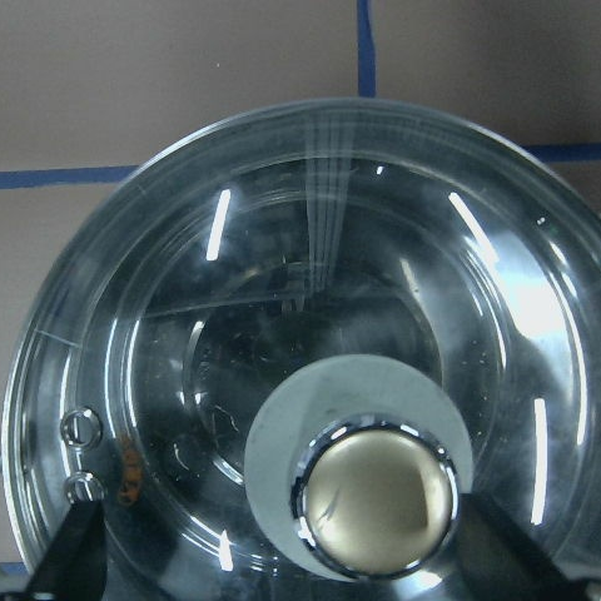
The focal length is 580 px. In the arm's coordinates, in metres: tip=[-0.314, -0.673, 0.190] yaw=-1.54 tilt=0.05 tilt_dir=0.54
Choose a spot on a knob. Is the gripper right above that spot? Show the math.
Knob: pixel (374, 501)
Spot straight below the gripper: (277, 508)
Error right in the image: about 0.024 m
Error up in the image: about 0.008 m
Image right, in the arm's axes = (cos(yaw), sin(yaw)) = (cos(-1.54), sin(-1.54)) = (0.031, -1.000)
Image up, in the arm's axes = (-sin(yaw), cos(yaw)) = (1.000, 0.031)
Move = error right * image right + error up * image up = 0.024 * (0.031, -1.000) + 0.008 * (1.000, 0.031) = (0.009, -0.024) m
New position = tip + move = (-0.314, -0.673) + (0.009, -0.024) = (-0.305, -0.697) m
Distance to move = sqrt(0.009^2 + (-0.024)^2) = 0.026 m
Lined up (within 0.02 m)? 0.026 >= 0.02, so no
